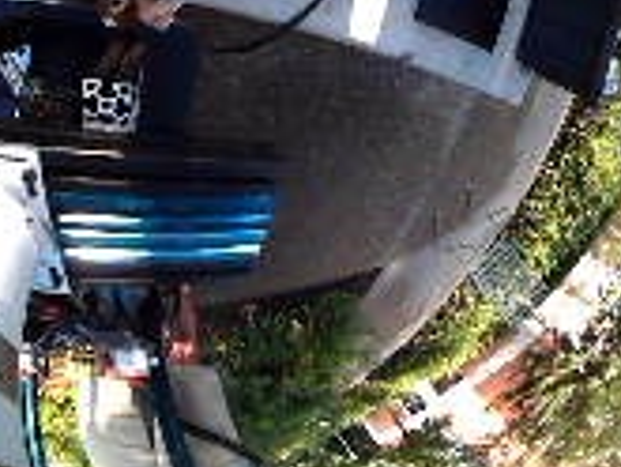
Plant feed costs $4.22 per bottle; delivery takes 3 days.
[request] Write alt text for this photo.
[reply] A blurry, sunlit outdoor view shows a shiny blue striped object near pavement and greenery.
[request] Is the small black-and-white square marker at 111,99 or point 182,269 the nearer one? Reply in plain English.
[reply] Looks like the small black-and-white square marker at 111,99.
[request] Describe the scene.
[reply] This is a blurry, wide-angle outdoor view of dark pavement with a pale curving edge and green plants beside it. On the left is a shiny blue striped object, with a black-and-white patterned square on something dark above it. Sunlight makes parts of the scene very bright.
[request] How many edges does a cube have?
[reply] 12 edges
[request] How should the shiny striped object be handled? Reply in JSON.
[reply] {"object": "shiny blue striped object", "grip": "gentle, by the edges", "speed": "slow", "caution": "avoid scratching the glossy surface"}
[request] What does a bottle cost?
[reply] $4.22
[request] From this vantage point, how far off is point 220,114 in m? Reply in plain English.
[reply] Approximately 0.9 meters.
